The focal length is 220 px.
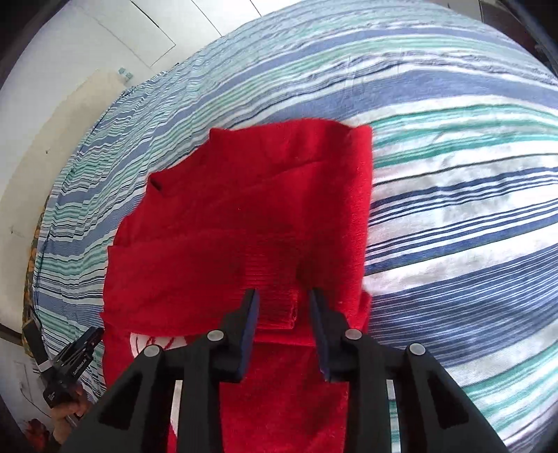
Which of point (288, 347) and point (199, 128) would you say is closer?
point (288, 347)

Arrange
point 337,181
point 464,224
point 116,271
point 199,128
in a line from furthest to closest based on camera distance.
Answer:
point 199,128, point 116,271, point 337,181, point 464,224

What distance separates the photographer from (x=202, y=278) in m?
0.15

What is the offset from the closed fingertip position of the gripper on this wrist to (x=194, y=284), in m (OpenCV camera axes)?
(-0.070, -0.003, 0.028)

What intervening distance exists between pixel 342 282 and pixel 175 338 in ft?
0.47

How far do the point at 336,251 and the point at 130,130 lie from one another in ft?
2.83

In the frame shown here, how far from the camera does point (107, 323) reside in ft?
0.69

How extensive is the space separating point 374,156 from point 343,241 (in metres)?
0.07

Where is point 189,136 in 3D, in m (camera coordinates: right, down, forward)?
(-0.138, -0.158, 0.277)

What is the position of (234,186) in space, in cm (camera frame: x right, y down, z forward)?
(-4.0, -4.6, 17.6)

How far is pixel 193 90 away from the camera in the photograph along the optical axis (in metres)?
0.41

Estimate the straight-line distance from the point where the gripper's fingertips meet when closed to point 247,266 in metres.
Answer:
0.03

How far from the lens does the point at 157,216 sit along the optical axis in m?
0.23

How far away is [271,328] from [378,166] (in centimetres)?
12.2

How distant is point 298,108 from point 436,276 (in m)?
0.19

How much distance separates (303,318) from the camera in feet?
0.38

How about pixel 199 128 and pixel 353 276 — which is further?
pixel 199 128

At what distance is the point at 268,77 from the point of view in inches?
9.60

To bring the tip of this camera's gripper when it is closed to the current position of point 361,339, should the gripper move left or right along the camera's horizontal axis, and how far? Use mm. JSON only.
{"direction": "right", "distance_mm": 29}

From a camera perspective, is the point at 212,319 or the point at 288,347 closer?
the point at 288,347

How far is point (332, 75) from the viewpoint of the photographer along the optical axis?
0.596 feet

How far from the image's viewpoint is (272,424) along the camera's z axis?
94 mm

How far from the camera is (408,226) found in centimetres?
10.6

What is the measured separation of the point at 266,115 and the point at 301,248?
0.518 ft

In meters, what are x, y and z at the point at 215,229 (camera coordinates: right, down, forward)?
(-0.052, -0.009, 0.164)

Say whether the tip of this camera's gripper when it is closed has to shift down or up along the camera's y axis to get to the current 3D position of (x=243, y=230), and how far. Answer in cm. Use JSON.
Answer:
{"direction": "up", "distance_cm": 4.4}

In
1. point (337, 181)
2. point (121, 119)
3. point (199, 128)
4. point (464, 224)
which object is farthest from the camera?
point (121, 119)
